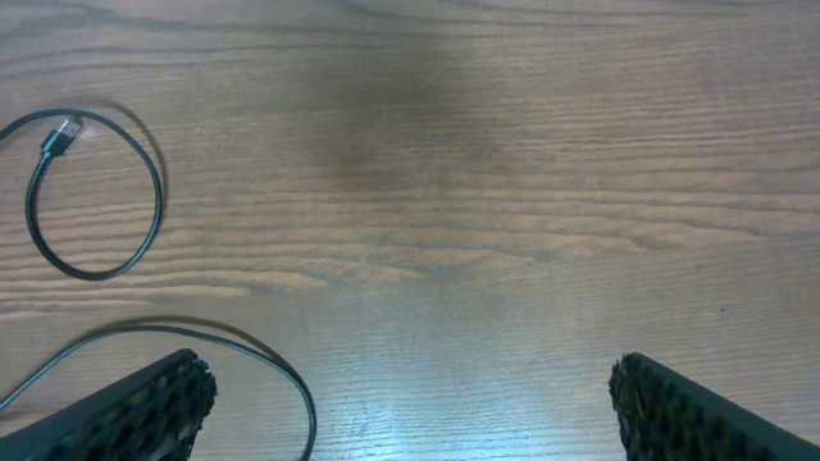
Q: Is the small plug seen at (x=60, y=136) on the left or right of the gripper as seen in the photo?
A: Left.
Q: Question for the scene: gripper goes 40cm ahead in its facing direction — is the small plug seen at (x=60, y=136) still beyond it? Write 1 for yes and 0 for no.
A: 0
